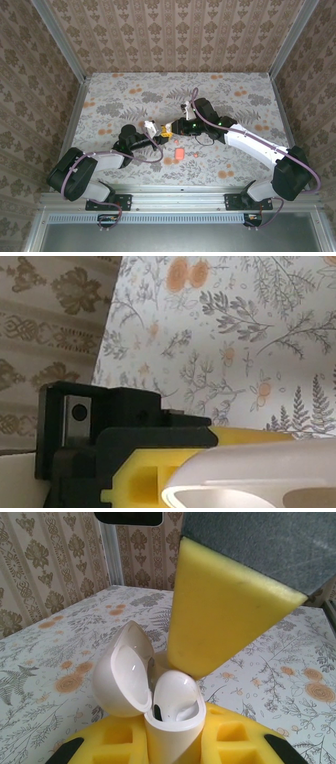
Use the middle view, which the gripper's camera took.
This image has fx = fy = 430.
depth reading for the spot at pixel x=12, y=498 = 14.9 centimetres
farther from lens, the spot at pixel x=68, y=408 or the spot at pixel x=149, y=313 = the spot at pixel x=149, y=313
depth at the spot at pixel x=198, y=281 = 45.2 centimetres
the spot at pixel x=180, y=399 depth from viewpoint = 44.6 centimetres
